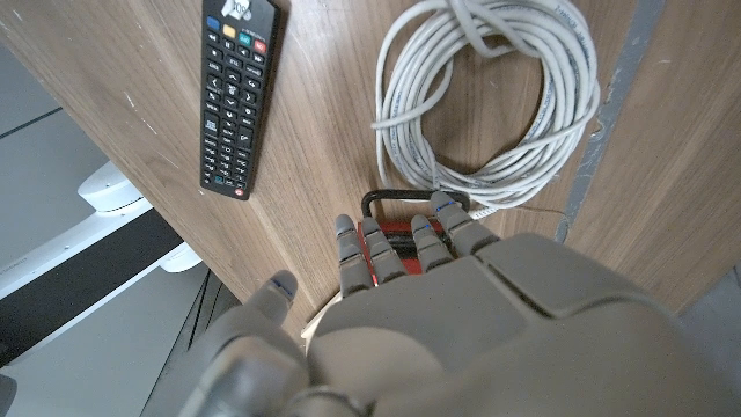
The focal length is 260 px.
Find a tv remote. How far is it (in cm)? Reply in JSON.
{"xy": [240, 21], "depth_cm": 17.3}
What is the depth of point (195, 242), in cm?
32.5
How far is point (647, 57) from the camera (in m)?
0.210
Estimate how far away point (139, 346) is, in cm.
102.9
